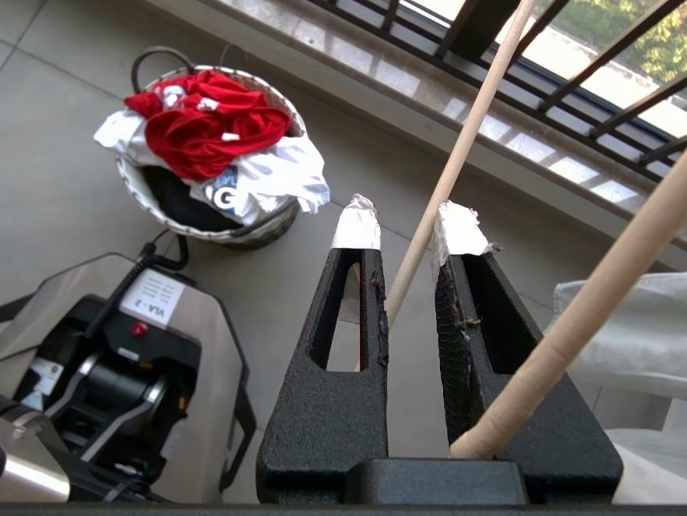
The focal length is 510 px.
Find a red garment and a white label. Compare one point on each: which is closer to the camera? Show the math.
Red garment: pixel (186, 131), depth: about 92.0 cm
White label: pixel (152, 296), depth: about 103.1 cm
Comparison: 92.0 < 103.1
Answer: red garment
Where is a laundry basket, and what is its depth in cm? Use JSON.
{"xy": [276, 222], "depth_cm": 102.5}
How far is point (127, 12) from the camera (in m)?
1.337
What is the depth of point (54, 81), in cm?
130.7
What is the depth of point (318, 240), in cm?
133.1
